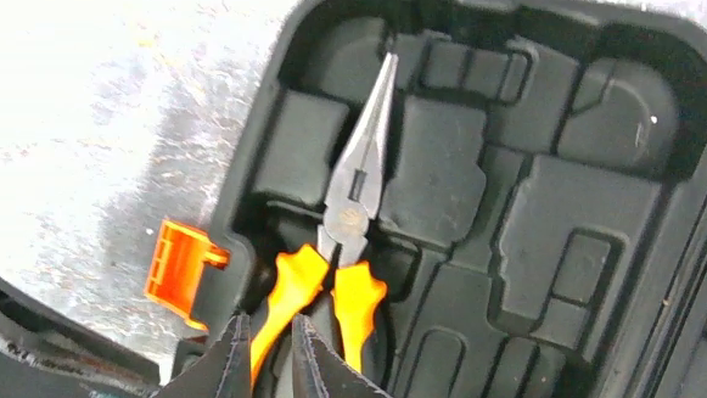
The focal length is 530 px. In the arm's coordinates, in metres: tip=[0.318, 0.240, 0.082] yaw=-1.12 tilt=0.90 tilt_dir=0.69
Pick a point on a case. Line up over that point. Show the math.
Case: at (581, 233)
Going straight down, the gripper lands at: (325, 304)
Offset right in the image ≈ 0.090 m
Offset up in the image ≈ 0.027 m
Image right, in the arm's axes = (cos(yaw), sin(yaw)) = (cos(-1.12), sin(-1.12)) = (0.436, -0.900)
Image up, in the arm's axes = (-sin(yaw), cos(yaw)) = (0.900, 0.436)
Move = offset right · image right + offset up · image up = 0.090 · (0.436, -0.900) + 0.027 · (0.900, 0.436) = (0.064, -0.069) m
Goal = tip + move = (0.318, 0.240) + (0.064, -0.069) = (0.382, 0.171) m
Distance to move = √(0.064² + (-0.069)²) = 0.094 m
Lined up already (within 0.02 m)? 0.094 ≥ 0.02, so no
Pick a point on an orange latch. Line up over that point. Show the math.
Orange latch: at (186, 251)
Going straight down, the gripper lands at: (325, 304)
Offset right in the image ≈ -0.062 m
Offset up in the image ≈ 0.022 m
Image right, in the arm's axes = (cos(yaw), sin(yaw)) = (cos(-1.12), sin(-1.12)) = (0.436, -0.900)
Image up, in the arm's axes = (-sin(yaw), cos(yaw)) = (0.900, 0.436)
Move = offset right · image right + offset up · image up = -0.062 · (0.436, -0.900) + 0.022 · (0.900, 0.436) = (-0.007, 0.065) m
Goal = tip + move = (0.318, 0.240) + (-0.007, 0.065) = (0.311, 0.305) m
Distance to move = √((-0.007)² + 0.065²) = 0.065 m
Lined up already (within 0.02 m)? 0.065 ≥ 0.02, so no
